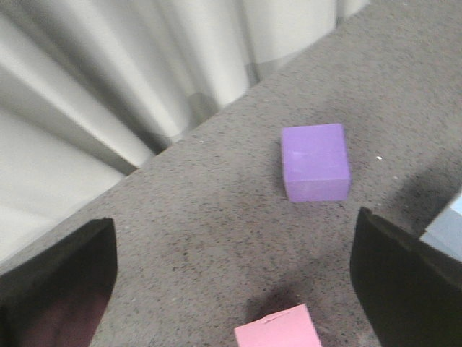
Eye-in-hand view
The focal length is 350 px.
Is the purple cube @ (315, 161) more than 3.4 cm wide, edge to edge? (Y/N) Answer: Y
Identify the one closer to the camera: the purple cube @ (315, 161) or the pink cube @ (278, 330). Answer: Should be the pink cube.
